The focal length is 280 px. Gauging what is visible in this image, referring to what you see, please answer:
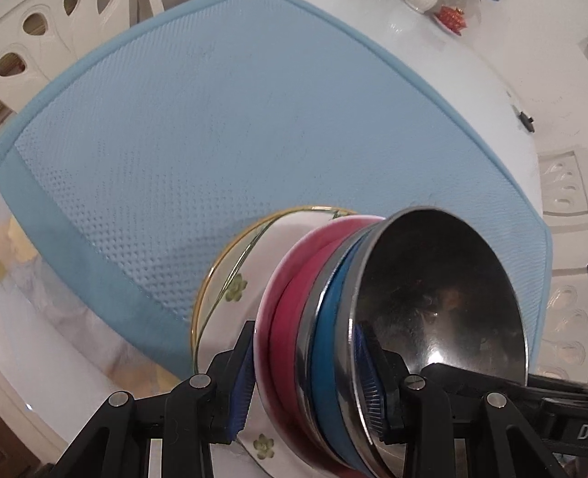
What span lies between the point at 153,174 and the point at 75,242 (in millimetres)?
78

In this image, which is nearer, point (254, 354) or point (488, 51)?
point (254, 354)

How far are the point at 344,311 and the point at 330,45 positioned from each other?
34.0cm

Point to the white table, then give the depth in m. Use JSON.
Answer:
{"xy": [447, 56], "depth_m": 0.458}

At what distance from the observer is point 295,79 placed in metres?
0.253

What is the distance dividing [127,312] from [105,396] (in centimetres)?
6.5

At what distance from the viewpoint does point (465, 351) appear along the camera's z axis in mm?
125

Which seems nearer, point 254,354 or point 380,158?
point 254,354

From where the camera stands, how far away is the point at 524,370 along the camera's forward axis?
0.098 metres

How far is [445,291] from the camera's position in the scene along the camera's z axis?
13.2cm

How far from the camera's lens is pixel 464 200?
0.284m

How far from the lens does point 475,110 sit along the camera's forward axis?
16.04 inches

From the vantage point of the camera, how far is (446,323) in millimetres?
133

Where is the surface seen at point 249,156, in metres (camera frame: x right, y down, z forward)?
(-0.035, -0.065, 0.213)

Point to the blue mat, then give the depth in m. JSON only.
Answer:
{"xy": [218, 111], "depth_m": 0.216}

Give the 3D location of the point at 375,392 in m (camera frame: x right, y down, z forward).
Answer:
(0.024, 0.046, 0.073)

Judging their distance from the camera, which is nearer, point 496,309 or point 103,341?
point 496,309

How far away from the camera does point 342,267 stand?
3.69 inches

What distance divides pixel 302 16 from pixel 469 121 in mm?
314
